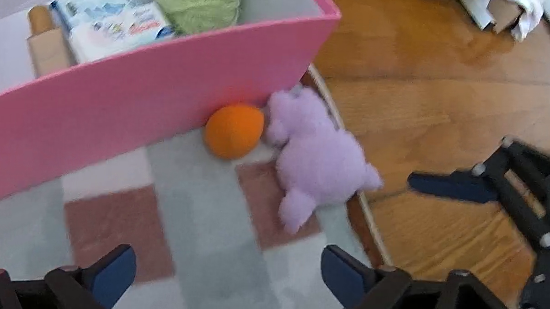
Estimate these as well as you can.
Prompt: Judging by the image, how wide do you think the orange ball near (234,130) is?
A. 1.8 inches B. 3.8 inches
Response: A

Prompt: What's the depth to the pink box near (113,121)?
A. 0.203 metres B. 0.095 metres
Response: A

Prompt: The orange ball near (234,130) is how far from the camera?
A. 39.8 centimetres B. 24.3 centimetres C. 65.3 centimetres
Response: B

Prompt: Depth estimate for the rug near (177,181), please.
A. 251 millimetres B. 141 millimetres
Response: A

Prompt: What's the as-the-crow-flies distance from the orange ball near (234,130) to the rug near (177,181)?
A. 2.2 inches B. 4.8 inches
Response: A

